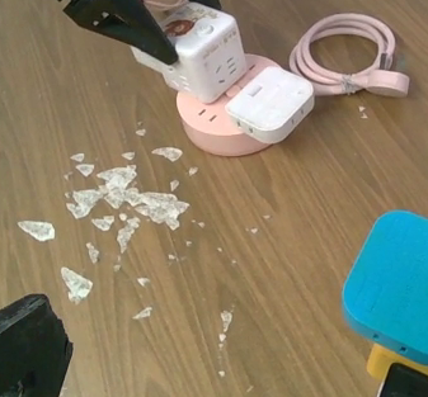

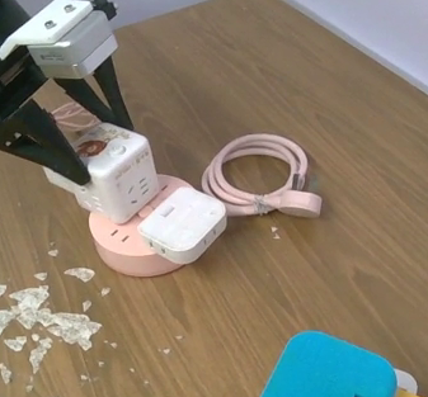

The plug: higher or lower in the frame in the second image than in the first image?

Lower

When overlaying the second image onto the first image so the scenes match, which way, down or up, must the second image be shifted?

Up

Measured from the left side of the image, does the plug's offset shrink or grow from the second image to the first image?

Grow

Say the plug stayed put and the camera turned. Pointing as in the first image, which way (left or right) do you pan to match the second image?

Right

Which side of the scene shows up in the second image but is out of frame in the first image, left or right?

Right

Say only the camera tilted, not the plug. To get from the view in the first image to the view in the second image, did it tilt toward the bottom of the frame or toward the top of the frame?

Toward the top of the frame

